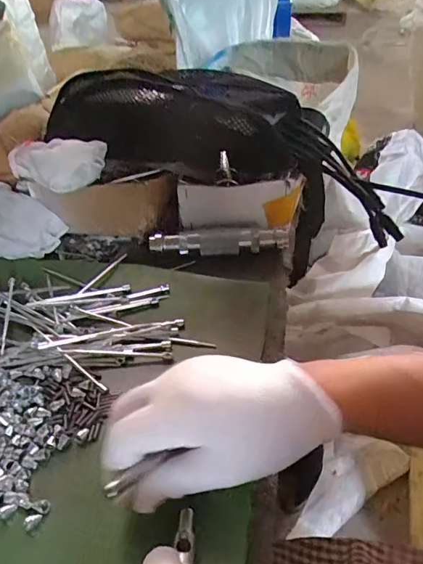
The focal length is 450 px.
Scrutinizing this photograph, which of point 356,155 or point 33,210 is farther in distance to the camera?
point 356,155

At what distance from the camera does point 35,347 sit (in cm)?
36.3

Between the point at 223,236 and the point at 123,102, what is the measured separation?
0.629 ft

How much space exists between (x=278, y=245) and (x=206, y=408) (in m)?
0.257

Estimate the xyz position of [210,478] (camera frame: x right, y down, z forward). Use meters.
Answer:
(0.000, 0.109, 0.247)

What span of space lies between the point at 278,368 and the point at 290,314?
1.106ft

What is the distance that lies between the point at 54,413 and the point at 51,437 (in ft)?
0.064

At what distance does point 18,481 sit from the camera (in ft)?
0.940

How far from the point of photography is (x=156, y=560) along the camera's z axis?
217 millimetres

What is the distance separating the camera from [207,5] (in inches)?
36.92

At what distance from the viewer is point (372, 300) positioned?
604mm

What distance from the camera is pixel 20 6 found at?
4.496 ft

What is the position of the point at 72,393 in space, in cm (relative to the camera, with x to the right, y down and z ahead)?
(-10.2, 8.2, 33.5)

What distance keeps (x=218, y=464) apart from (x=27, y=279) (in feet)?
0.907

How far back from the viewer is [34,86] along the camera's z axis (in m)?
0.514

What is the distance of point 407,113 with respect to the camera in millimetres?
1664

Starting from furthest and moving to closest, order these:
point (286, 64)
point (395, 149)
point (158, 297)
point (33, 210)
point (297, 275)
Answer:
1. point (395, 149)
2. point (286, 64)
3. point (297, 275)
4. point (33, 210)
5. point (158, 297)

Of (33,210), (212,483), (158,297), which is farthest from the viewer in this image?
(33,210)

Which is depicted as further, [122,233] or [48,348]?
[122,233]

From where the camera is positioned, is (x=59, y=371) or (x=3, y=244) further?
(x=3, y=244)

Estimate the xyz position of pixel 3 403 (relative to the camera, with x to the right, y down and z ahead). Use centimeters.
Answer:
(-15.1, 8.9, 33.0)

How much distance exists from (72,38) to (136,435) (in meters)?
2.273

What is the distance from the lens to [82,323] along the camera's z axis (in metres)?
0.389
